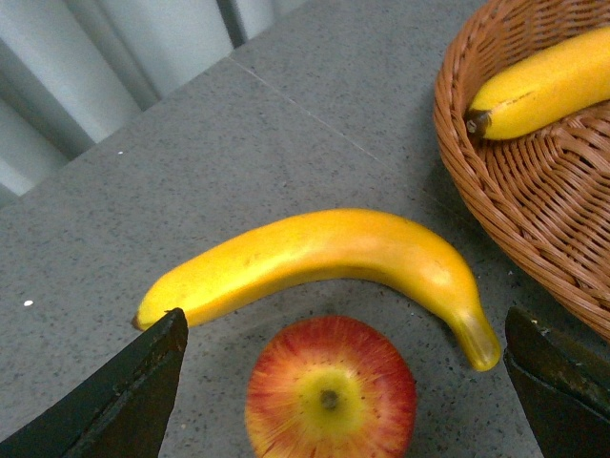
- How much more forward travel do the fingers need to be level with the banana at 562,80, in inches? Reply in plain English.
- Along where the gripper points, the separation between its tips and the banana at 562,80 is 5.8 in.
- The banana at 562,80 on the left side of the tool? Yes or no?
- no
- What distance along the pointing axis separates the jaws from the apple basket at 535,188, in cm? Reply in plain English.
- Along the gripper's pointing direction, the apple basket at 535,188 lies ahead of the fingertips by 13.0 cm.
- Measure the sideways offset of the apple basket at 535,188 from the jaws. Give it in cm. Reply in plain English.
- With respect to the gripper tips, the lateral displacement of the apple basket at 535,188 is 12.8 cm right.
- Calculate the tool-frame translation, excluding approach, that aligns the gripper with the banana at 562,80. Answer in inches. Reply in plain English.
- The alignment correction needed for the banana at 562,80 in the end effector's frame is 5.3 in right and 1.5 in up.
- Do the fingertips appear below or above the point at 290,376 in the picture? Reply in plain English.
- In the picture, the fingertips are above the point at 290,376.
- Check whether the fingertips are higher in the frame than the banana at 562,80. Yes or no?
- No.
